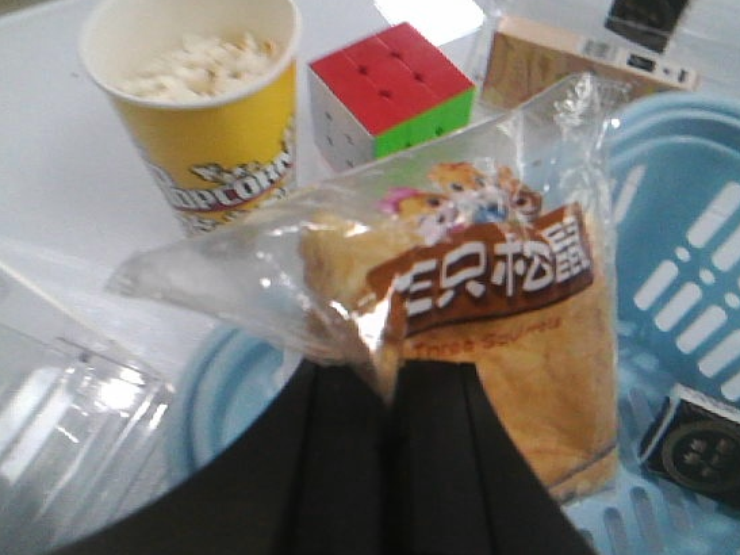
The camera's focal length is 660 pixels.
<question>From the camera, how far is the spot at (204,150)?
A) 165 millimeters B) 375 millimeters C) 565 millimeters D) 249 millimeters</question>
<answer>B</answer>
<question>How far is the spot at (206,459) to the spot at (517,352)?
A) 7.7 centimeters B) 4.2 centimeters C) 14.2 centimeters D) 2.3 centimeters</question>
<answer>C</answer>
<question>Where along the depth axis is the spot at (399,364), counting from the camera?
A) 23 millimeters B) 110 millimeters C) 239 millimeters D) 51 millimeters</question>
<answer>B</answer>
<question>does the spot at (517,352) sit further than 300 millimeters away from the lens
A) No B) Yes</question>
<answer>A</answer>
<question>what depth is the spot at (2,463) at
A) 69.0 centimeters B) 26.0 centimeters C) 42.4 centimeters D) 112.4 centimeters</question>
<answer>C</answer>
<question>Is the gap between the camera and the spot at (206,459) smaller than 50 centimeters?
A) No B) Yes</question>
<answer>B</answer>
